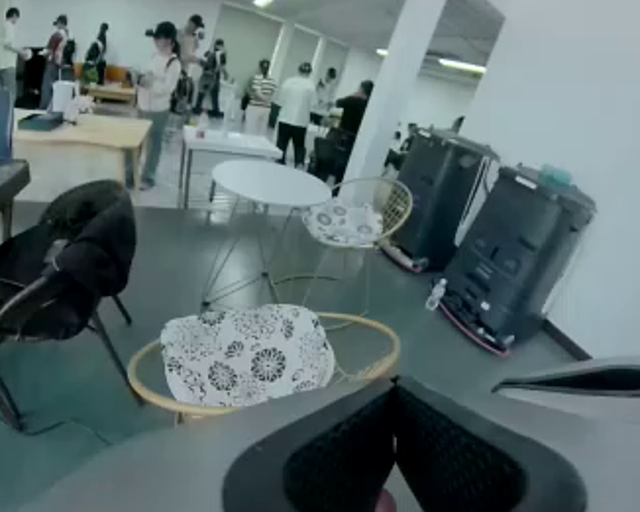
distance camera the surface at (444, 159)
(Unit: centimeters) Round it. Roughly 173 centimeters
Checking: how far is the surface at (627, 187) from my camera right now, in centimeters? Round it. Roughly 118 centimeters
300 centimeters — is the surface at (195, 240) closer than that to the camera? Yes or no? Yes
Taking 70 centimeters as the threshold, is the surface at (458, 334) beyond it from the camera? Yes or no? Yes
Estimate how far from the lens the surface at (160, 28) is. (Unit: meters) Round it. Roughly 2.19 meters
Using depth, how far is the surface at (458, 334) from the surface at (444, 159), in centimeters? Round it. Roughly 113 centimeters
